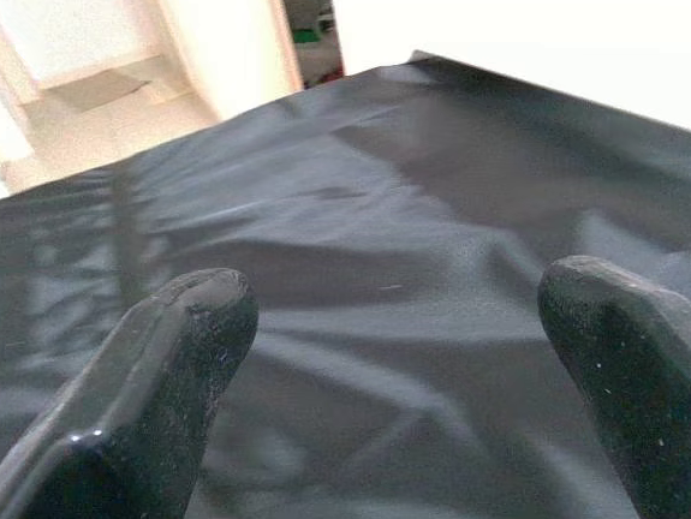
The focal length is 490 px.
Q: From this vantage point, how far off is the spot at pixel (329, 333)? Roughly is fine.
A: 8 in
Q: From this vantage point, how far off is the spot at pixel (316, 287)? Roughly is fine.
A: 8 in
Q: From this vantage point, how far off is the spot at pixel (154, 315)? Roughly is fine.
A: 3 in
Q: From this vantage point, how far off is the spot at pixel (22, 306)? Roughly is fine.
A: 10 in
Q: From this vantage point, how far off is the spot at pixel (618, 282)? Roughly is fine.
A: 3 in
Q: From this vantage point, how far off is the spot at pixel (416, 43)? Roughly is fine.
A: 16 in
